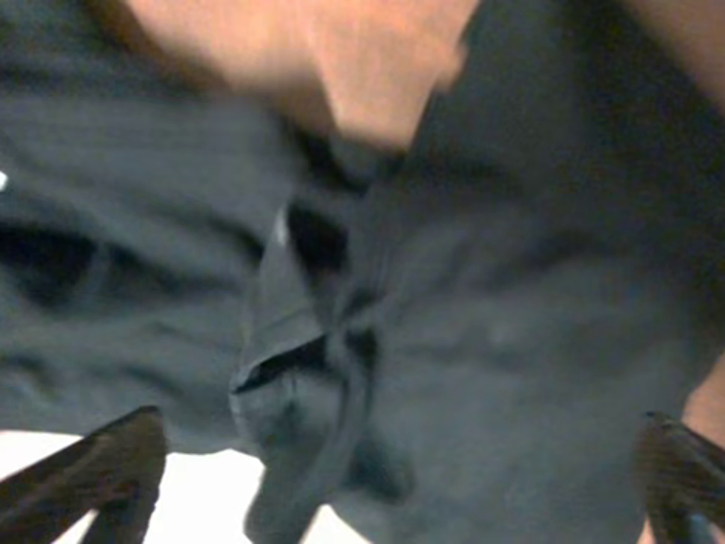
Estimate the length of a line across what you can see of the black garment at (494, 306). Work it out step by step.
Actual size ≈ 20.8 cm
Edge pixels: (298, 197), (680, 410)
Size in pixels = √((680 − 298)² + (410 − 197)²) = 437 px
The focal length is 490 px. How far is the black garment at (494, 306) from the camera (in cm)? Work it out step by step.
Depth = focal length × actual size ÷ size in pixels = 490 × 20.8 ÷ 437 = 23.3 cm
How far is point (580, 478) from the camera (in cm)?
24.1
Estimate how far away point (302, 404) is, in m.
0.22
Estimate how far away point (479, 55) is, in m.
0.21
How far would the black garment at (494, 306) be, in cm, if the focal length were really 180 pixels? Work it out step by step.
Depth = focal length × actual size ÷ size in pixels = 180 × 20.8 ÷ 437 = 8.6 cm
